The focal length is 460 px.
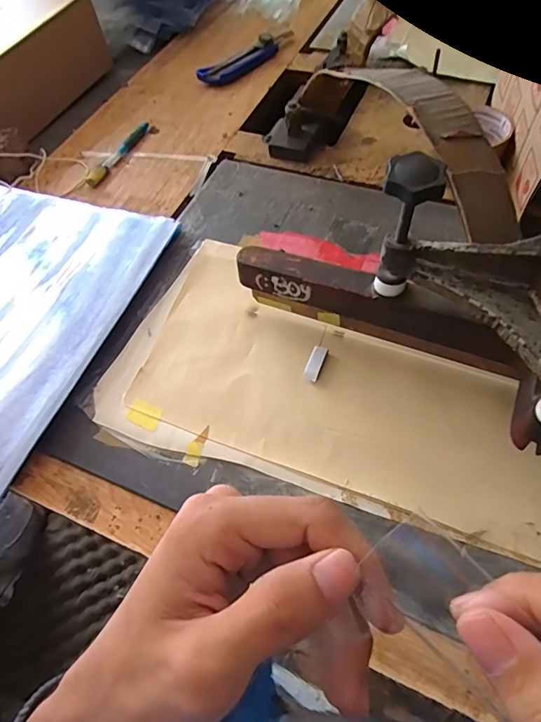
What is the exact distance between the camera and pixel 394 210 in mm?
502

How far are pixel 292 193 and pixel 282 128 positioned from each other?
0.412 ft

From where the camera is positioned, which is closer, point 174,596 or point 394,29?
point 174,596

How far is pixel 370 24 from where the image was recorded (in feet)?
1.922

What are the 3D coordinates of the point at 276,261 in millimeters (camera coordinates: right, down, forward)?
(5, -82, 382)

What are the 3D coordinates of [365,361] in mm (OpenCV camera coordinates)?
(81, 0, 394)

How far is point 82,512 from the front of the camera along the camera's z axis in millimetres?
351

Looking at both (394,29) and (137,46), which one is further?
(137,46)

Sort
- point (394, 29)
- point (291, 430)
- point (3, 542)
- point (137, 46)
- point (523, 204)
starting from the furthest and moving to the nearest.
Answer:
point (3, 542), point (137, 46), point (394, 29), point (523, 204), point (291, 430)

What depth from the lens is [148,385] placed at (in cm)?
40.2

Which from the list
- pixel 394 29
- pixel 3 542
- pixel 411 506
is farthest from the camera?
pixel 3 542

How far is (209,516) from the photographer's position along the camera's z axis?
0.518 ft

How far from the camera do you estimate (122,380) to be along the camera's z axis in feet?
1.335

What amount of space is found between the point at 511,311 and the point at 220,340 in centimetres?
23.8

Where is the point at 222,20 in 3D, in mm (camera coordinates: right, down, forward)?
(-84, -595, 811)

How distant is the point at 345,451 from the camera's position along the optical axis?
355 millimetres

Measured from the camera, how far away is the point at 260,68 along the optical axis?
2.302 feet

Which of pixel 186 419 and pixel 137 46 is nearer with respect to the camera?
pixel 186 419

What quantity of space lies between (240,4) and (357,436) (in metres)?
0.852

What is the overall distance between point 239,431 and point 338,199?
298 millimetres

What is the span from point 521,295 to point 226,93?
0.570 metres

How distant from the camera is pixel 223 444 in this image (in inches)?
14.46

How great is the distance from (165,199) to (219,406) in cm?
29.8
